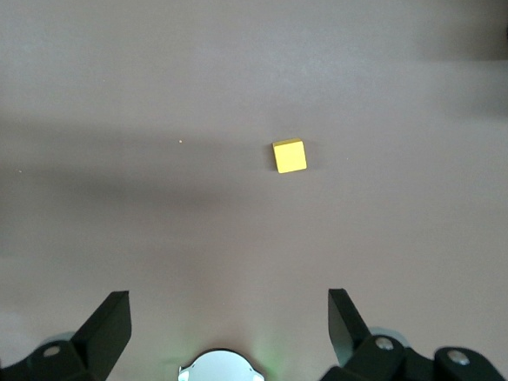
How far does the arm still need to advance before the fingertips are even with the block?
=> 41.9 cm
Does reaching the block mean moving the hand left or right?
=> Right
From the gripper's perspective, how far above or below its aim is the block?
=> Up 5.0 cm
